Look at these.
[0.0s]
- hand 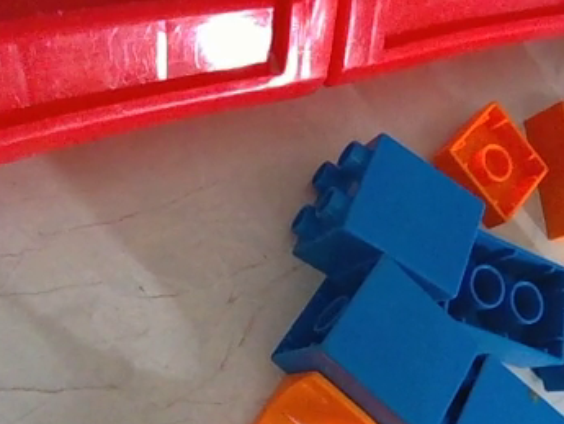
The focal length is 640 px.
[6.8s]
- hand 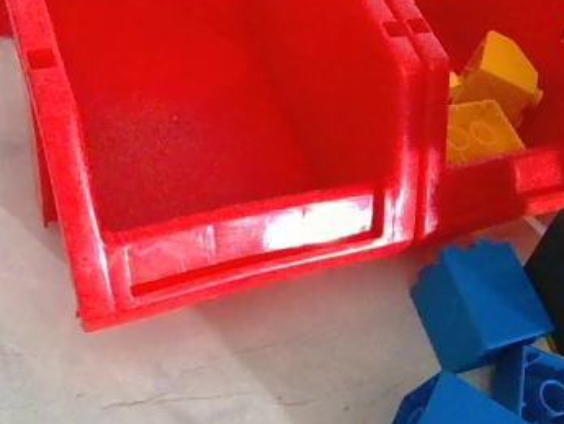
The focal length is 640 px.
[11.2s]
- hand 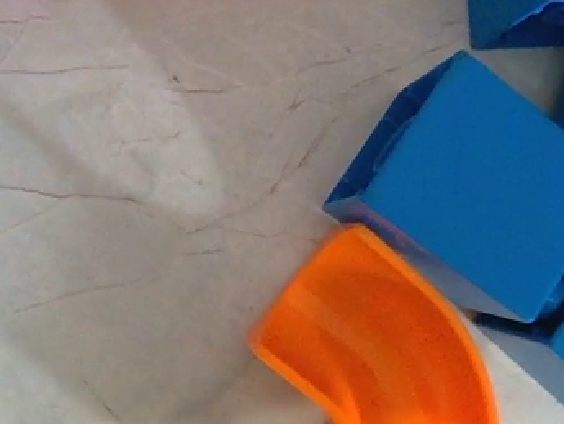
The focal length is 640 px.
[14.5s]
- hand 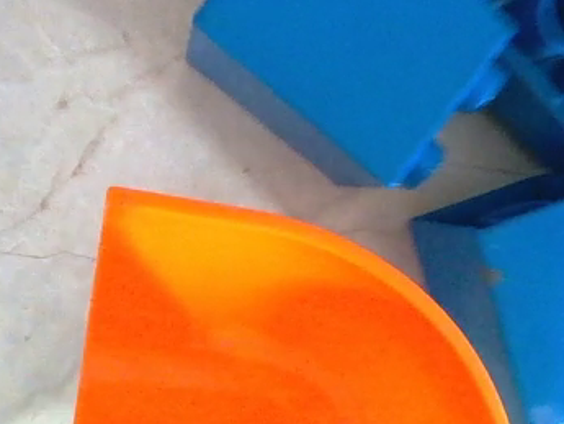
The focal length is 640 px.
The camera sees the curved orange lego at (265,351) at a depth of 8 cm.
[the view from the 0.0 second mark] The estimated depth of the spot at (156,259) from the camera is 17 cm.
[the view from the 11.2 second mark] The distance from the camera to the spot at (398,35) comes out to 14 cm.
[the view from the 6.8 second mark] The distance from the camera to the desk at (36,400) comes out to 20 cm.
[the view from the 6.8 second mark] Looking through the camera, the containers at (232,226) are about 20 cm away.
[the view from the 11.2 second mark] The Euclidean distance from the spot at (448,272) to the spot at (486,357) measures 4 cm.
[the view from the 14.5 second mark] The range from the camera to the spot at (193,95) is 12 cm.
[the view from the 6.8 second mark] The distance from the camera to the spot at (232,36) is 31 cm.
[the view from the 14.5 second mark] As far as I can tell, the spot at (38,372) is 12 cm from the camera.
